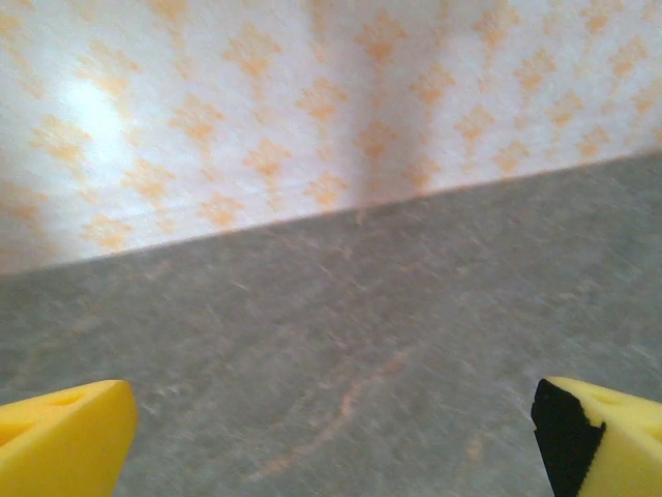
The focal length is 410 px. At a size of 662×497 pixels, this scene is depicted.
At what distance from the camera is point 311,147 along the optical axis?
1.676 feet

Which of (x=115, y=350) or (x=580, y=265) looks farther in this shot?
(x=580, y=265)

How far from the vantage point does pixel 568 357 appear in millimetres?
397

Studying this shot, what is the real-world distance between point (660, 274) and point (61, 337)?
0.68 m

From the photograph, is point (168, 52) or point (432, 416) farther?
point (168, 52)

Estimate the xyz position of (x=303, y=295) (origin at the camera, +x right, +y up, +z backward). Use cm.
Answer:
(-2.6, -5.3, -46.9)

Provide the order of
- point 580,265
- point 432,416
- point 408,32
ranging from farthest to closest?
point 580,265
point 408,32
point 432,416

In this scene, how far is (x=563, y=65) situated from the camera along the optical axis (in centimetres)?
52.8

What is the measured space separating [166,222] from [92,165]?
0.354ft

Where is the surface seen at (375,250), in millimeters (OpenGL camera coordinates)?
(64, -1, -519)

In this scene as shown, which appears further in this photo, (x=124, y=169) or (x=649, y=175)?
(x=649, y=175)

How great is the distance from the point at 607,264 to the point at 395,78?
340 mm

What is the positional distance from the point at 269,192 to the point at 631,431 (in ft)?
1.63

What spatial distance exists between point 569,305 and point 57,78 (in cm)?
57.7

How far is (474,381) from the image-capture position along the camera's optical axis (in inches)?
15.09

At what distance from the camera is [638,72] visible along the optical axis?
0.57 metres

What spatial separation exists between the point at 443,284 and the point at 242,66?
32.7 cm

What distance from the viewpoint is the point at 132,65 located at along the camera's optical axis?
1.316 ft

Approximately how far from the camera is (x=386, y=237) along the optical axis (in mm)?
535

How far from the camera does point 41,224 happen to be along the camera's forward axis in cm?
48.1

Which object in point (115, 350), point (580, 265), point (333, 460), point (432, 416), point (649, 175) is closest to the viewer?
point (333, 460)

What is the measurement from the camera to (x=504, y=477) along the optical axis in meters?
0.32

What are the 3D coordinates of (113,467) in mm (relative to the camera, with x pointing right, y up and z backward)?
(-46, -47, -88)
